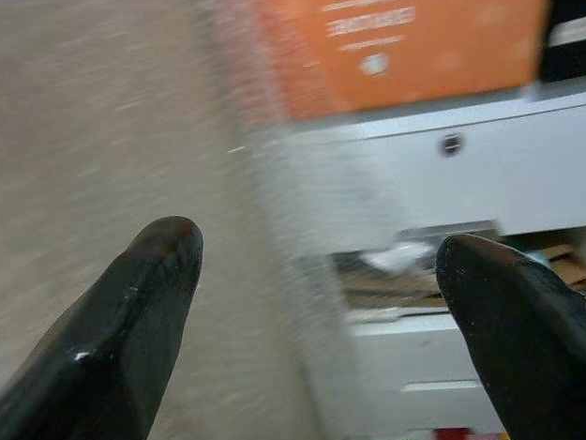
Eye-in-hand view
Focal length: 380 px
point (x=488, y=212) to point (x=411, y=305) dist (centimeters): 16
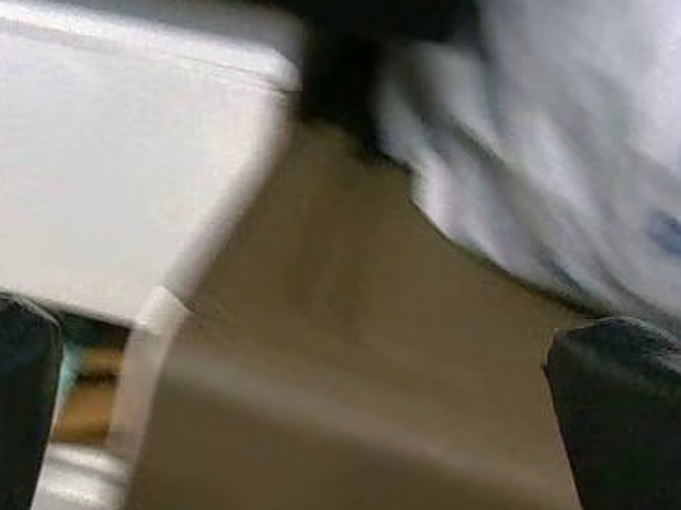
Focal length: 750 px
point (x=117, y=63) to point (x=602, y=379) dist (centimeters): 28
